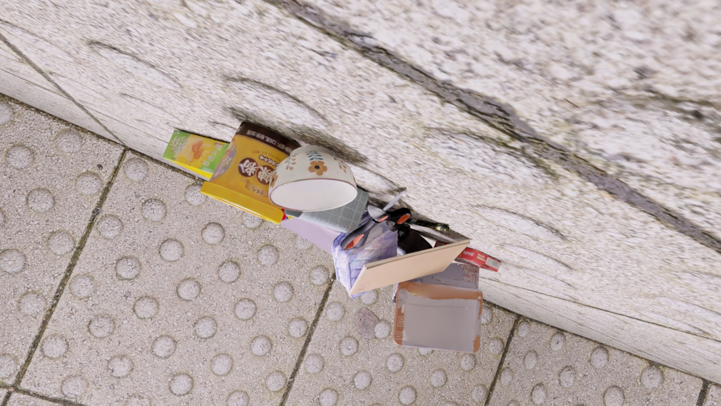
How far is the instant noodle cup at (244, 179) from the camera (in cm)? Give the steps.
Opposite edges: (203, 182), (285, 216)
Actual span ~ 12.4 cm
Span in pixels = sqrt((285 - 203)**2 + (216 - 182)**2) = 89 px
Focal length ~ 520 px
Distance from the camera = focal length * actual span / span in pixels = 520 * 12.4 / 89 = 72.4 cm
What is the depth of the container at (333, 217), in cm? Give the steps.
Opposite edges: (288, 216), (367, 192)
Actual span ~ 14.2 cm
Span in pixels = sqrt((367 - 288)**2 + (216 - 192)**2) = 83 px
Distance from the camera = focal length * actual span / span in pixels = 520 * 14.2 / 83 = 89.0 cm
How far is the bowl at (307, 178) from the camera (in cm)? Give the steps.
Opposite edges: (268, 186), (357, 186)
Actual span ~ 11.5 cm
Span in pixels = 357 - 268 = 89 px
Distance from the camera = focal length * actual span / span in pixels = 520 * 11.5 / 89 = 67.2 cm
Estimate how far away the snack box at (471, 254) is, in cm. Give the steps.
Opposite edges: (434, 244), (499, 266)
Actual span ~ 15.2 cm
Span in pixels = sqrt((499 - 434)**2 + (266 - 244)**2) = 69 px
Distance from the camera = focal length * actual span / span in pixels = 520 * 15.2 / 69 = 114.6 cm
